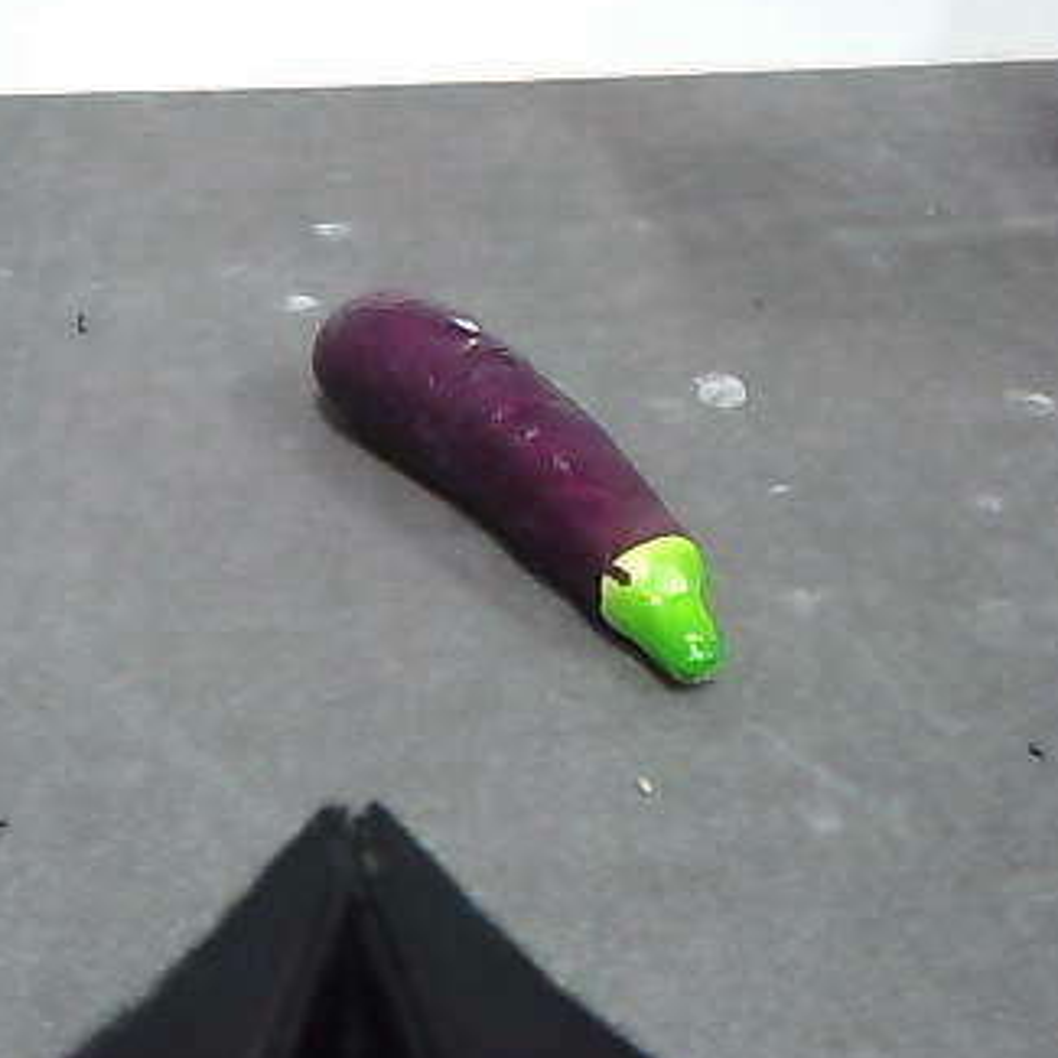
The span of the smooth purple eggplant from edge to edge is 3.9cm.
The z-distance from the camera to the smooth purple eggplant is 36.8cm.
